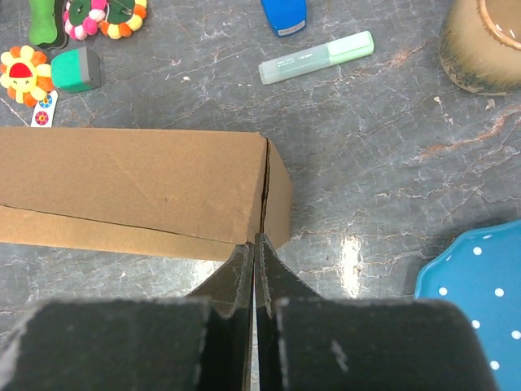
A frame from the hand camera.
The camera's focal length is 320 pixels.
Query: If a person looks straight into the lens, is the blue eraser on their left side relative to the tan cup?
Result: no
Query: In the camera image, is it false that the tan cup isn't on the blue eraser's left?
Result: no
